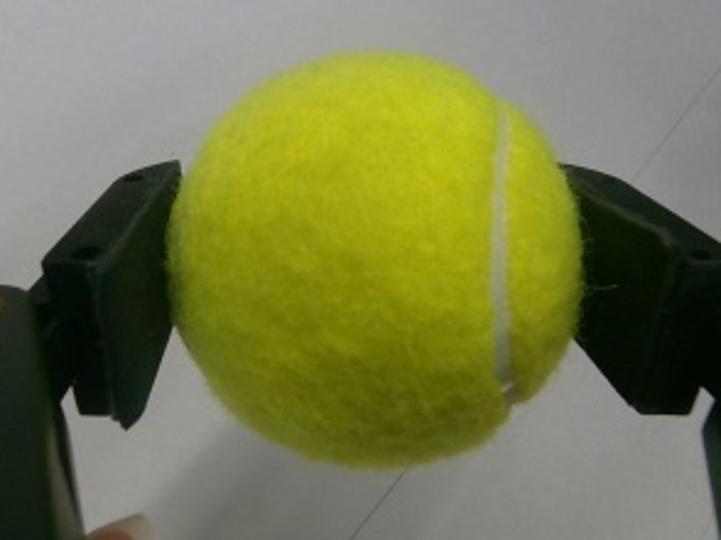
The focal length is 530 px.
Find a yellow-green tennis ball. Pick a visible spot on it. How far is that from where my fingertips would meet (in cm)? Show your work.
Where the fingertips would meet: pixel (351, 222), depth ≈ 10.8 cm
Yellow-green tennis ball: pixel (376, 239), depth ≈ 7.2 cm
Forward = object depth − fingertip depth = 7.2 − 10.8 = -3.6 cm
Right of the fingertips ≈ 0.2 cm
Down from the fingertips ≈ 0.4 cm
Straight-line distance = √(forward² + right² + down²) = √((-3.6)² + 0.2² + 0.4²) = 3.6 cm
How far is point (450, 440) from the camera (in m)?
0.082
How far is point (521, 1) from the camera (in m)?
0.298
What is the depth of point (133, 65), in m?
0.229
